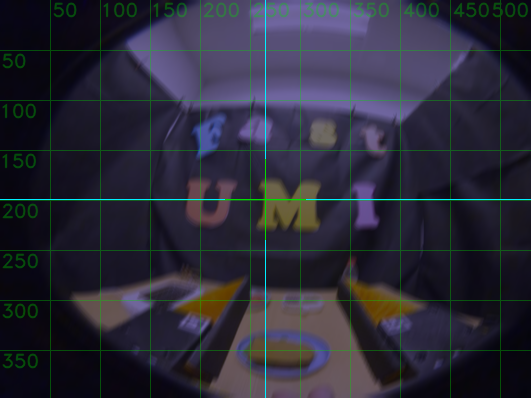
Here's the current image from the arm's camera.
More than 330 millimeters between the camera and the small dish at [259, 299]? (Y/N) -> Y.
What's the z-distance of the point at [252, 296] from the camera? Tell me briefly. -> Estimated at 642 millimeters.
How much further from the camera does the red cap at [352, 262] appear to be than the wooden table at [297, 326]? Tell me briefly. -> 157 millimeters behind.
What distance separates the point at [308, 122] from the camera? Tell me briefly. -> That's 1135 millimeters.
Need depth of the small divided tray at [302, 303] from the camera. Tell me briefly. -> 573 millimeters or so.
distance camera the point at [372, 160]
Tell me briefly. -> I'd say 1011 millimeters.
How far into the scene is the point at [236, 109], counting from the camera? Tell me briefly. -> Depth: 1215 millimeters.
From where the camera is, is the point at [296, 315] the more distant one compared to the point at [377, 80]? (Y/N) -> N.
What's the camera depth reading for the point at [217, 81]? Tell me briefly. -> I'd estimate 1699 millimeters.
